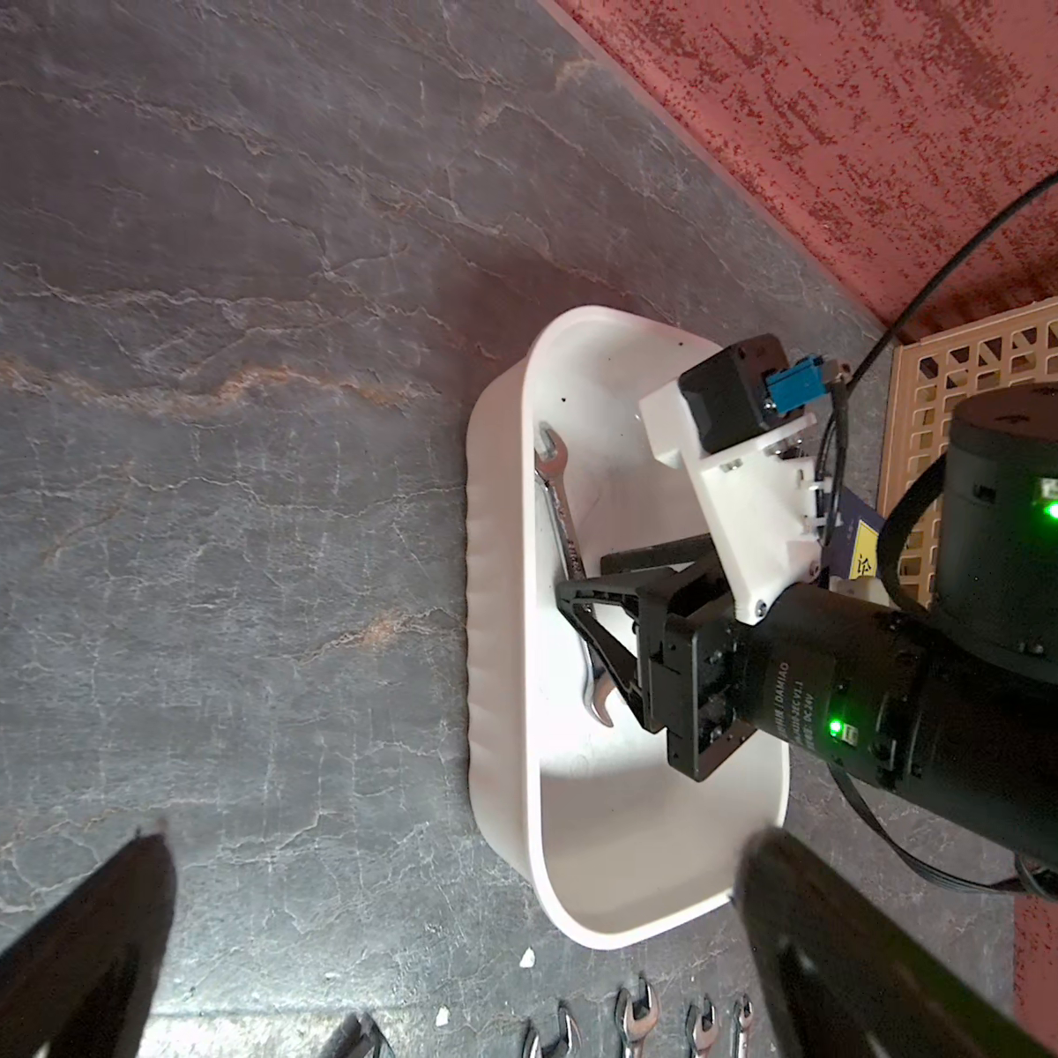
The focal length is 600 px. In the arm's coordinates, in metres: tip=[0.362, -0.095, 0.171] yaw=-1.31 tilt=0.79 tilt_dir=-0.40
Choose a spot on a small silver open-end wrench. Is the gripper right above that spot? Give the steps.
Small silver open-end wrench: at (549, 453)
Where the gripper would land: (240, 710)
Gap right in the image ≈ 0.154 m
Gap up in the image ≈ 0.114 m
Image right, in the arm's axes = (cos(yaw), sin(yaw)) = (cos(-1.31), sin(-1.31)) = (0.258, -0.966)
Image up, in the arm's axes = (-sin(yaw), cos(yaw)) = (0.966, 0.258)
Move = gap right * image right + gap up * image up = 0.154 * (0.258, -0.966) + 0.114 * (0.966, 0.258) = (0.150, -0.119) m
Goal = tip + move = (0.362, -0.095) + (0.150, -0.119) = (0.512, -0.214) m
Distance to move = sqrt(0.150^2 + (-0.119)^2) = 0.191 m
Lined up (within 0.02 m)? 0.191 >= 0.02, so no
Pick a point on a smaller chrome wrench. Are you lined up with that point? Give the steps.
Smaller chrome wrench: at (637, 1011)
Where the gripper would land: (240, 710)
Gap right in the image ≈ 0.213 m
Gap up in the image ≈ -0.167 m
Image right, in the arm's axes = (cos(yaw), sin(yaw)) = (cos(-1.31), sin(-1.31)) = (0.258, -0.966)
Image up, in the arm's axes = (-sin(yaw), cos(yaw)) = (0.966, 0.258)
Move = gap right * image right + gap up * image up = 0.213 * (0.258, -0.966) + (-0.167) * (0.966, 0.258) = (-0.106, -0.249) m
Goal = tip + move = (0.362, -0.095) + (-0.106, -0.249) = (0.256, -0.344) m
Distance to move = sqrt((-0.106)^2 + (-0.249)^2) = 0.271 m
Lined up (within 0.02 m)? 0.271 >= 0.02, so no
